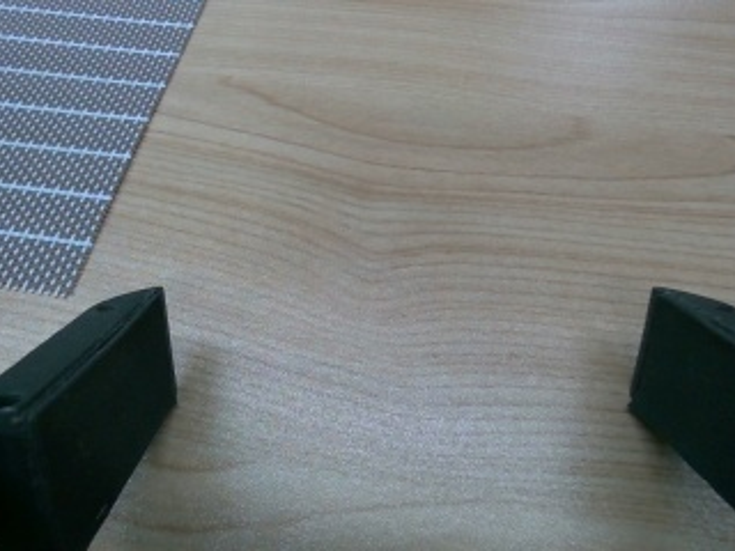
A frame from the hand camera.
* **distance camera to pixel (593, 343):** 104 millimeters.
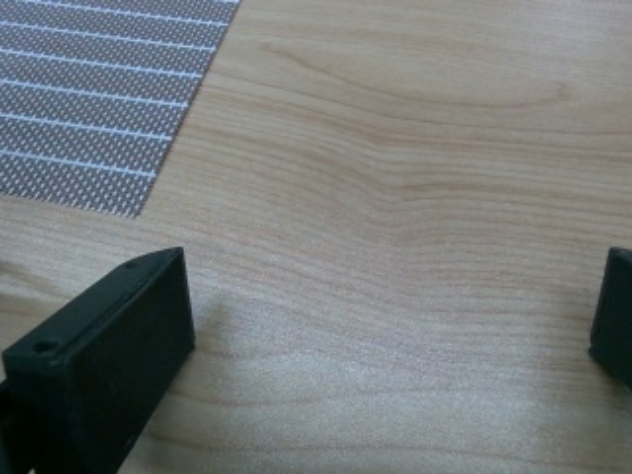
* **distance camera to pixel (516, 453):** 84 millimeters.
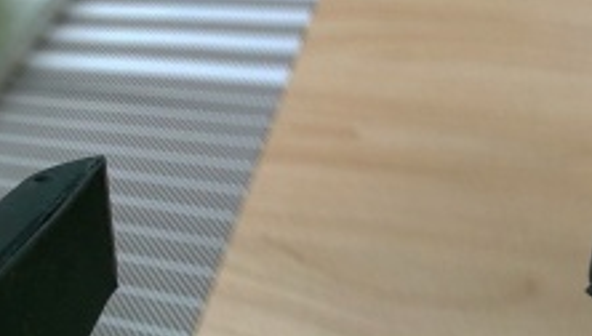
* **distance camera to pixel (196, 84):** 284 millimeters.
